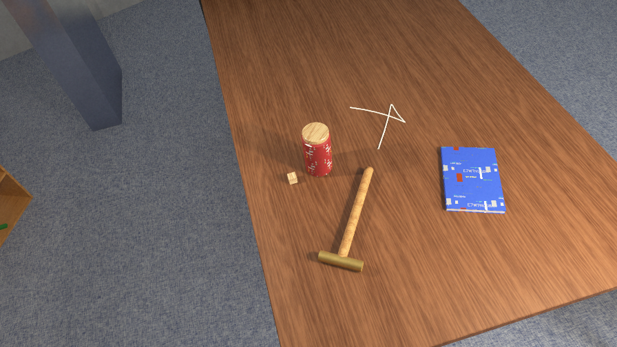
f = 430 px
Question: What is the distance between the camera and the book at (472, 180)? In cm, please.
Answer: about 117.2 centimetres

Question: Can you estimate how far point (335, 140) is from the hammer at (350, 230)? In cm, please.
Answer: about 33.7 centimetres

Question: how far away is the jar at (317, 149) from the camera in this shot
In cm, please.
Answer: about 114.4 centimetres

